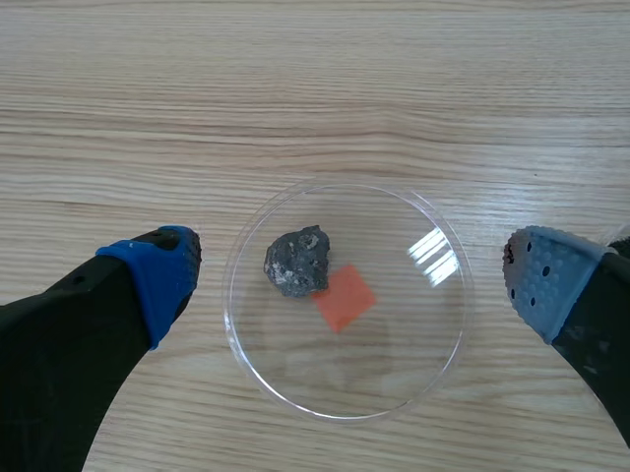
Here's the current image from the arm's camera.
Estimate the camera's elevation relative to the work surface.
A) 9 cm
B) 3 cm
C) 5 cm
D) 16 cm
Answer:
D
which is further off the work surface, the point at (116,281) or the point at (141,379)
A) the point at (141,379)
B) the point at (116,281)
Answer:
B
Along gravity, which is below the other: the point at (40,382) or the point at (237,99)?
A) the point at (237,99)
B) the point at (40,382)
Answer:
A
